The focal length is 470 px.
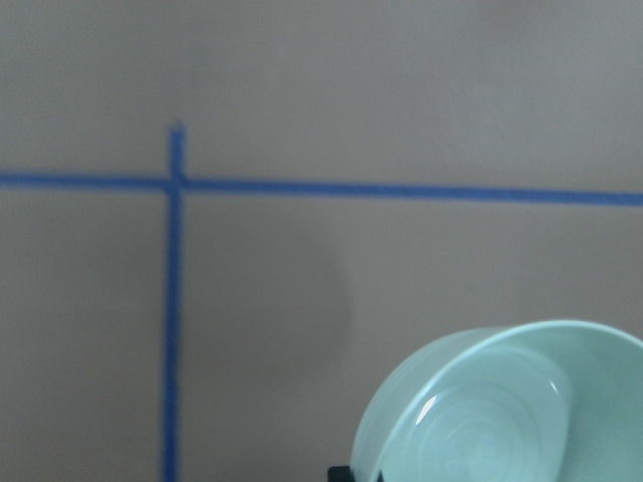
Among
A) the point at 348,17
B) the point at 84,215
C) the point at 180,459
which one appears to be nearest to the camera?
the point at 180,459

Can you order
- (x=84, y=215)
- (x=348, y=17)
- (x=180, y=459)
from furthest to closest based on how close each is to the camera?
1. (x=348, y=17)
2. (x=84, y=215)
3. (x=180, y=459)

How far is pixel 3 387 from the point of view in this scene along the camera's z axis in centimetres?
31.1

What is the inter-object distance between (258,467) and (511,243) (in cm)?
24.1

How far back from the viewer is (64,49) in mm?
352

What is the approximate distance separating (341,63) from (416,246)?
0.153 metres

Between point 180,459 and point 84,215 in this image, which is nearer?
point 180,459

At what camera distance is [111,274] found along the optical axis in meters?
0.328

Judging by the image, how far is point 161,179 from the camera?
34.1 cm

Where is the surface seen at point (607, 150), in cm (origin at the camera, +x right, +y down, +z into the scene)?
(22.7, -7.5, 37.1)

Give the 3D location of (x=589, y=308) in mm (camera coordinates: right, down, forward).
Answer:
(199, 49, 348)

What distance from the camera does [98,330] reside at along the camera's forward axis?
32.1 cm

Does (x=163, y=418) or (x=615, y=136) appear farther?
(x=615, y=136)

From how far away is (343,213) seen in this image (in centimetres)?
34.5

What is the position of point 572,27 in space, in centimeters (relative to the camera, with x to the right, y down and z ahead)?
(20.7, -18.0, 38.6)

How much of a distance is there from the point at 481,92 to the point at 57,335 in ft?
1.184

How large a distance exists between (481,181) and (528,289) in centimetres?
8.8

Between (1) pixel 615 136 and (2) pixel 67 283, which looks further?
(1) pixel 615 136

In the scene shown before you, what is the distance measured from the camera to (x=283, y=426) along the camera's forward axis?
318mm

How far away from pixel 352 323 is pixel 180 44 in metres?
0.249

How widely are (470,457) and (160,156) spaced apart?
280mm

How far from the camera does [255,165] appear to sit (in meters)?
0.347

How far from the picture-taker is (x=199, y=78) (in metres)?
0.355
